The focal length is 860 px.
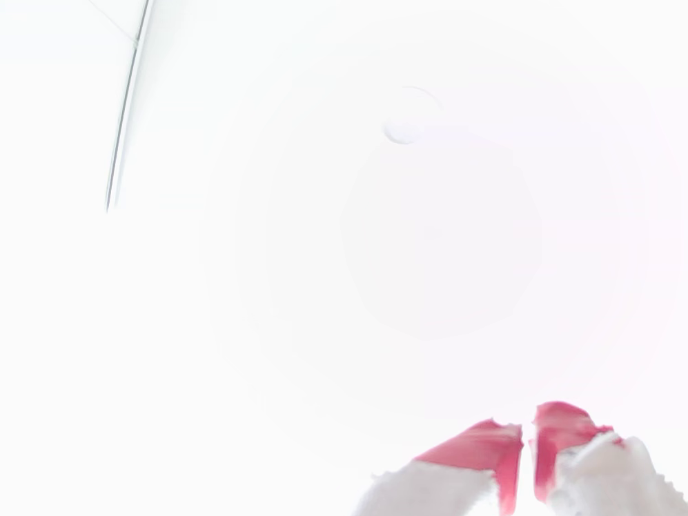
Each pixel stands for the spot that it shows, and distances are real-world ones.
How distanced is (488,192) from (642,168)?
36mm

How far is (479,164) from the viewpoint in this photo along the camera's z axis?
0.190 meters

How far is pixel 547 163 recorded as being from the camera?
0.619ft

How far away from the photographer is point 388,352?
0.618ft

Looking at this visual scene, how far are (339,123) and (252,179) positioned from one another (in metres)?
0.024

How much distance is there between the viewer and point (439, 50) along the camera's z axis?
0.195 metres

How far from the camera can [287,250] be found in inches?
7.63

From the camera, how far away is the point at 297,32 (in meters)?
0.199

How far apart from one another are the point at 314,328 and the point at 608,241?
69mm

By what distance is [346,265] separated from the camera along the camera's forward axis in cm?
19.2

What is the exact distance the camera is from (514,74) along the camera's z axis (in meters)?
0.193

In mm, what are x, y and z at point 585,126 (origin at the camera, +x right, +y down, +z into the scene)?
(55, -30, 189)

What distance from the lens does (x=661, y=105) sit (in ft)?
0.615

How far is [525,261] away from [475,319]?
1.7cm

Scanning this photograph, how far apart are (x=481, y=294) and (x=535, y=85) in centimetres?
5.0

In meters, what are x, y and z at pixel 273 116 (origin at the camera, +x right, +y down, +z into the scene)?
(-0.017, -0.033, 0.197)

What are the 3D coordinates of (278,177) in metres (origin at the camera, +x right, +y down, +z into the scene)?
(-0.015, -0.018, 0.196)
